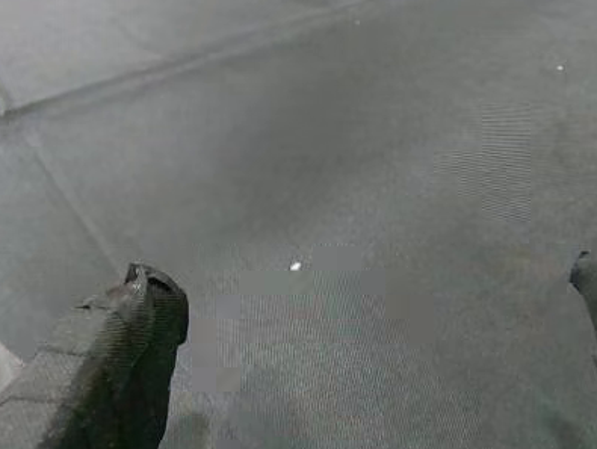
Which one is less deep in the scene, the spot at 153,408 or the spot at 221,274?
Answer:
spot at 153,408
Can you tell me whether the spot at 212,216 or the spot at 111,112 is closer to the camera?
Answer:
spot at 212,216
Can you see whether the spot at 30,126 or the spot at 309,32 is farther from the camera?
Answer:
spot at 309,32
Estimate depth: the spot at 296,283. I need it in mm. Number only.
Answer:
161
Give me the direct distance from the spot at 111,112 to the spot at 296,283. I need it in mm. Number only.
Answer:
95
